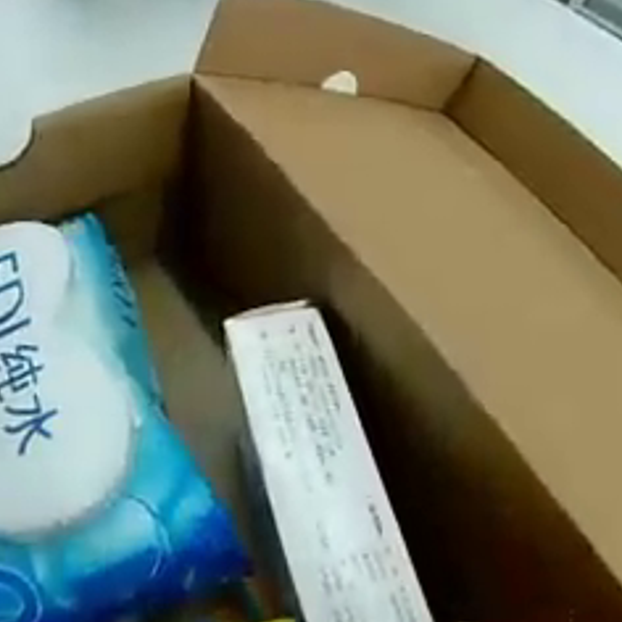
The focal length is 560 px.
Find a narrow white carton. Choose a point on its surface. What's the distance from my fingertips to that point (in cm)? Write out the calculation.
Where the fingertips would meet: pixel (401, 607), depth ≈ 12.8 cm
Narrow white carton: pixel (359, 596), depth ≈ 11.8 cm
Ahead = object depth - fingertip depth = 11.8 - 12.8 = -1.0 cm
Right of the fingertips ≈ -1.0 cm
Down from the fingertips ≈ -0.7 cm
Total distance = √(ahead² + right² + down²) = √((-1.0)² + (-1.0)² + (-0.7)²) = 1.6 cm
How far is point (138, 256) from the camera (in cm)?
22.7
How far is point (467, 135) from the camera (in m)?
0.27
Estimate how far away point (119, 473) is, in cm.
12.3
